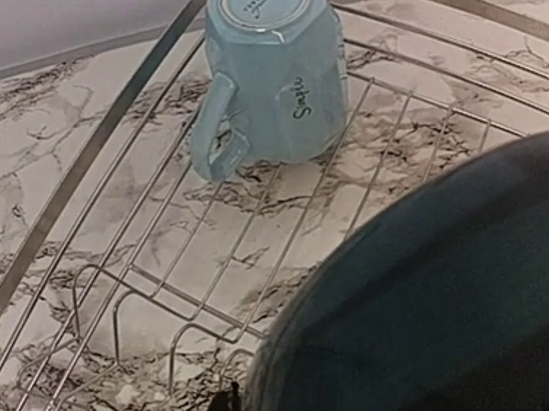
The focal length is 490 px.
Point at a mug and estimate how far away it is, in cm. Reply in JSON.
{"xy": [276, 58], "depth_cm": 23.6}
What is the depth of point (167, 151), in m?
0.371
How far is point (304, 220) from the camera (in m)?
0.330
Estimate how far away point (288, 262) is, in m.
0.318
